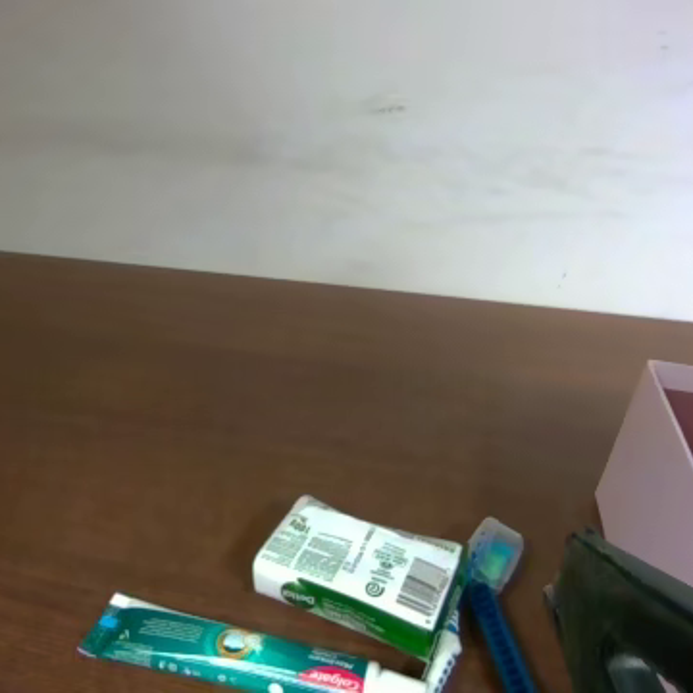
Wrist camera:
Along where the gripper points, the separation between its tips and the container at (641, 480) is 6.7 inches.
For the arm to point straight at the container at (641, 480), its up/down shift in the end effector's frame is 4.6 inches down.
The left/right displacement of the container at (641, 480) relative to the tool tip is 7.3 inches to the right.
